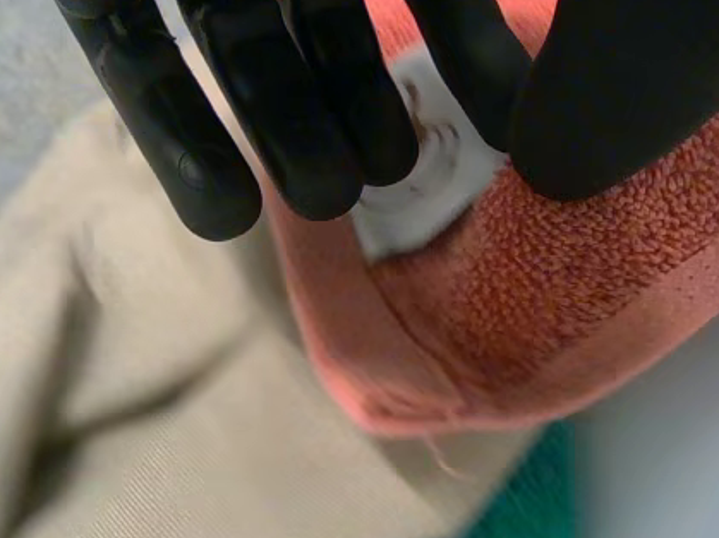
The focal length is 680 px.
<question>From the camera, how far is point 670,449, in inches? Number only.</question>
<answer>4.5</answer>
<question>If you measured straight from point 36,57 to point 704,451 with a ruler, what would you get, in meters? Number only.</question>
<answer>0.493</answer>
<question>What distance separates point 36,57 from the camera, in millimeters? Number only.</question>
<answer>473</answer>
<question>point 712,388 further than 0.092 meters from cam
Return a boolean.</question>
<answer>True</answer>
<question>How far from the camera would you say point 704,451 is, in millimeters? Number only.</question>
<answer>111</answer>
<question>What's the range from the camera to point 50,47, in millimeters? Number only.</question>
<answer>476</answer>
